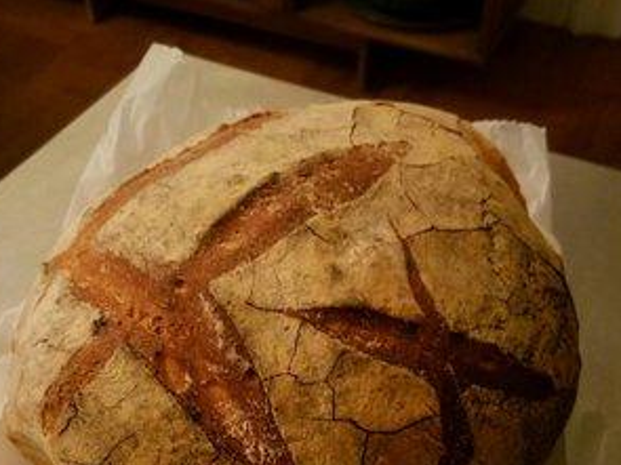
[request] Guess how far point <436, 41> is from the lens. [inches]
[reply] Roughly 78.7 in from the viewpoint.
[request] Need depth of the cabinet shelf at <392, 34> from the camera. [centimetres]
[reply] 204.2 cm or so.
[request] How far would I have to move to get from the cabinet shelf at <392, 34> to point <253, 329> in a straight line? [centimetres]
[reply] About 137.0 cm.
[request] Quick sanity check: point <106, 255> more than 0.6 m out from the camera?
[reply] yes
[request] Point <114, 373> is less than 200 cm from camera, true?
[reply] yes
